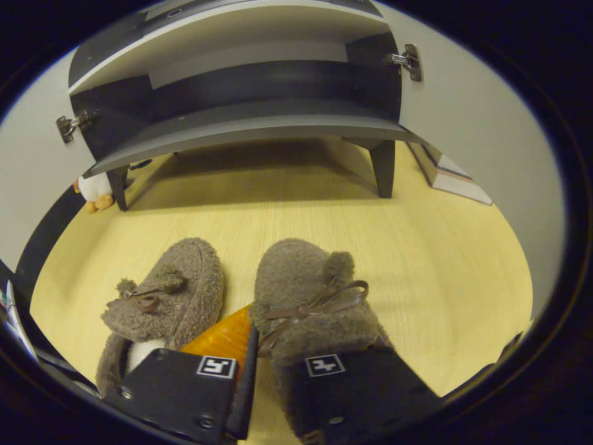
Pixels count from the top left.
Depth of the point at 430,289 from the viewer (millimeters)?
178 mm
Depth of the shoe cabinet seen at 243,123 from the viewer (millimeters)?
191 mm
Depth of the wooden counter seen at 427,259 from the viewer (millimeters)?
207 mm
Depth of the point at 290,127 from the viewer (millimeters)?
175 mm
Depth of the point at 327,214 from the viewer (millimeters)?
257 mm
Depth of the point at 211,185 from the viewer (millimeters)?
309 mm
